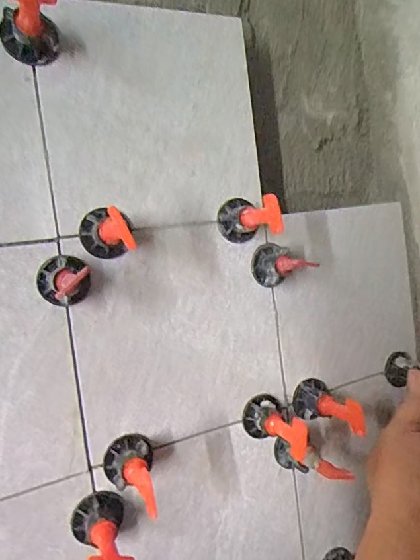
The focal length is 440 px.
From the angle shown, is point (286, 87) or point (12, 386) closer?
point (12, 386)

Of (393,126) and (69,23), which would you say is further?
(393,126)

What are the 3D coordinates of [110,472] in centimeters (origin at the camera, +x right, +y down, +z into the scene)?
(-6.5, 12.5, 29.0)

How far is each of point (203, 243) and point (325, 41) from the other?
0.24 m

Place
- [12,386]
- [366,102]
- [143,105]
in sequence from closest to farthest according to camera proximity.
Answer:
1. [12,386]
2. [143,105]
3. [366,102]

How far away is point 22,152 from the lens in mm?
262

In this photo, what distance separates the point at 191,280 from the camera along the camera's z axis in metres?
0.31

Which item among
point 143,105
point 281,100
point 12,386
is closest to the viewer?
point 12,386

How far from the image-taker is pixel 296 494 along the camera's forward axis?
0.35m

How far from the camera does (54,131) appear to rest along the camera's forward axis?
270 millimetres

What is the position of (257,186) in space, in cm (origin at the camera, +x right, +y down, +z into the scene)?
(3.6, -7.1, 33.1)

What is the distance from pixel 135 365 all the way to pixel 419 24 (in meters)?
0.36

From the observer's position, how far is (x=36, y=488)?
274 mm

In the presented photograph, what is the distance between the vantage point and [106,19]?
27.8 centimetres

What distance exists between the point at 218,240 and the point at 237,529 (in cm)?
21.5

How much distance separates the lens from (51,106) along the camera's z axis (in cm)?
27.2

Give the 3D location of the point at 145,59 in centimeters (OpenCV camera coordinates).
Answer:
(-4.4, -14.9, 29.0)

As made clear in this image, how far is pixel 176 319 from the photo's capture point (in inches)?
11.99

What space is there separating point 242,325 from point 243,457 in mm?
98

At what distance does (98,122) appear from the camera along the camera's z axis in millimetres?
280

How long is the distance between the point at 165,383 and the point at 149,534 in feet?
0.34

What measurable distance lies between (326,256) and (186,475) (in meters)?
0.20

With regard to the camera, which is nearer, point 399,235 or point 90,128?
point 90,128
